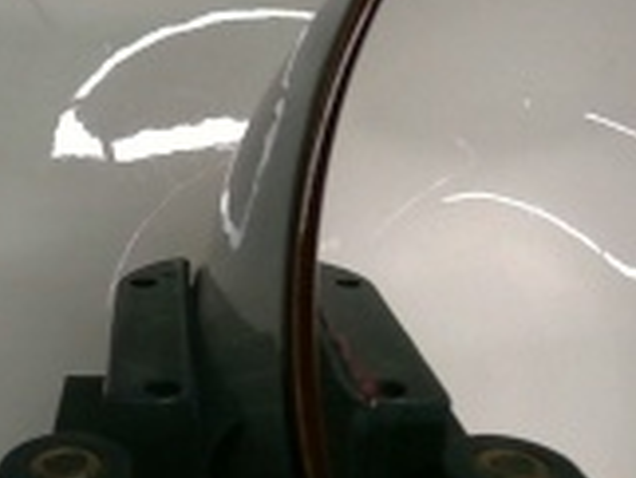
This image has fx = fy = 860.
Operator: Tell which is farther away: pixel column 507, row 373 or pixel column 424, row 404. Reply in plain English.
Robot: Pixel column 507, row 373 is more distant.
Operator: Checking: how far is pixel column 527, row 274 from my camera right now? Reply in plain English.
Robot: Roughly 19.5 cm.
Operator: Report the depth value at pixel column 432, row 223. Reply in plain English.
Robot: 18.8 cm, roughly.
